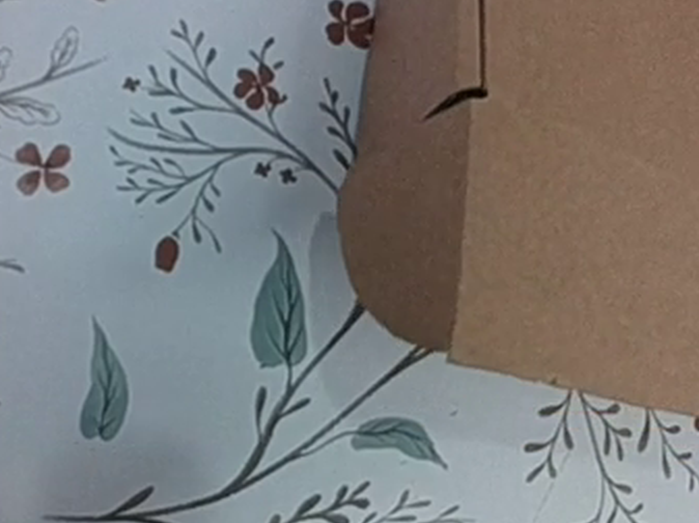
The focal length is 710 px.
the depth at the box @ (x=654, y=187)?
~5.6 inches.
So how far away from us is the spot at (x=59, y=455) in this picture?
~5.6 inches.
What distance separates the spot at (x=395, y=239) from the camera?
~5.7 inches.
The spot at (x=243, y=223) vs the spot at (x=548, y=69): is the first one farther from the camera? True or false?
True.
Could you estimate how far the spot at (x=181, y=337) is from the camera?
~6.2 inches.
